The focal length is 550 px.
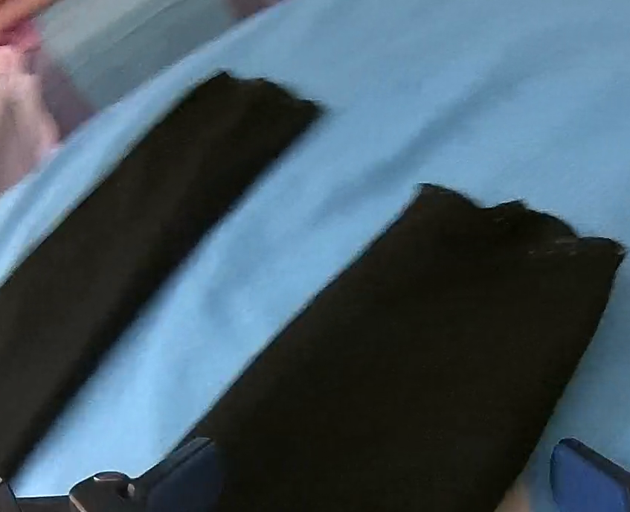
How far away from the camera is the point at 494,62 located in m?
0.278

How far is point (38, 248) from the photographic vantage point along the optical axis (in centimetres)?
30.0

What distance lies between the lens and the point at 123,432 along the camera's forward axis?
0.213m

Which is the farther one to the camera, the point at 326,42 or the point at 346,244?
the point at 326,42

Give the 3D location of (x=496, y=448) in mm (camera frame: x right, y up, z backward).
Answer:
(51, -54, -145)

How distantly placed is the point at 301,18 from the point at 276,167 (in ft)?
0.529

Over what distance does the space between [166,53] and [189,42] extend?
37 mm

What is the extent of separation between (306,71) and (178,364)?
195 mm

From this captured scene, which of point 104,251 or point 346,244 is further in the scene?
point 104,251

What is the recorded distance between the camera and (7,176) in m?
0.703

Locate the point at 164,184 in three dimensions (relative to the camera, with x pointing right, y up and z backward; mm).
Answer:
(-82, 39, -292)

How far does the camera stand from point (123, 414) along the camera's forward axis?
0.719ft

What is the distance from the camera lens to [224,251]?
0.255 m

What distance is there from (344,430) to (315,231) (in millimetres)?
108

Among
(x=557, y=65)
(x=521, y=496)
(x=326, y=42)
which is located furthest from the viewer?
(x=326, y=42)

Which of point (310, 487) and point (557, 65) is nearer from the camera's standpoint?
point (310, 487)

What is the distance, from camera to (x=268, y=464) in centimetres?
15.2

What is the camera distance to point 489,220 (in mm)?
178

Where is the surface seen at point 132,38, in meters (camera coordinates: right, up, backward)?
(-0.263, 0.309, -0.714)

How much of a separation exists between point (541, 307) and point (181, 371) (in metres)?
0.142

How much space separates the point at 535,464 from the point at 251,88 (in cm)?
26.0

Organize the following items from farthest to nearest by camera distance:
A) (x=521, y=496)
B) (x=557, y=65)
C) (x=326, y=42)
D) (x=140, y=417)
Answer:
(x=326, y=42), (x=557, y=65), (x=140, y=417), (x=521, y=496)

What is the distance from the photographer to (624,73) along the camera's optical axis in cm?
24.3
